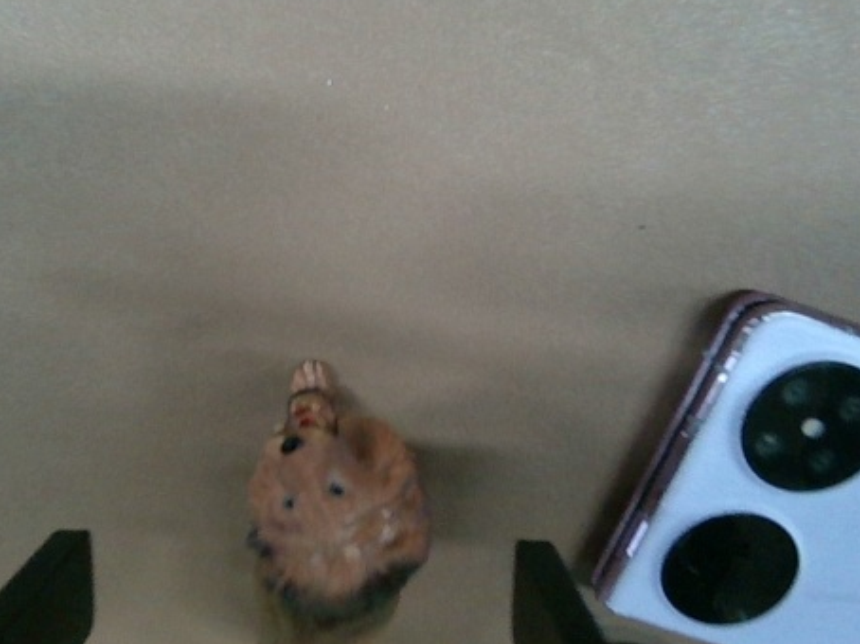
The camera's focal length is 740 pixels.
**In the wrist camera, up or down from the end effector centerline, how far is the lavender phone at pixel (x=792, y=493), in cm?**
up 1.8 centimeters

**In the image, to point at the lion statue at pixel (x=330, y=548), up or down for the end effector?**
up

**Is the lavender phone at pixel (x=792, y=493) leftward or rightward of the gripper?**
right

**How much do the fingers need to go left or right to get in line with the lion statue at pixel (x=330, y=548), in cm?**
right 0.7 centimeters

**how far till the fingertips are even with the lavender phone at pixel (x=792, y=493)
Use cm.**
approx. 0.7 centimeters

